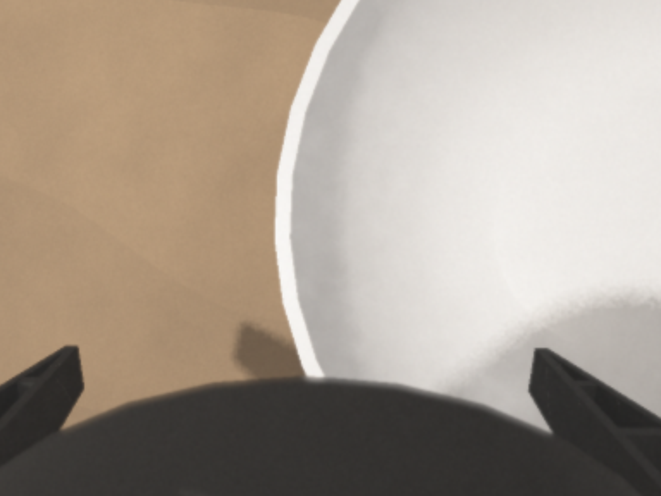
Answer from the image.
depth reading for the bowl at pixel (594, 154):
0.142 m
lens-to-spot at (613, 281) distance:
0.141 m
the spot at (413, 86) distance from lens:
0.137 m
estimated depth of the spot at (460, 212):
0.148 m
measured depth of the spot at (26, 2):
0.177 m
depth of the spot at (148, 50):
0.169 m
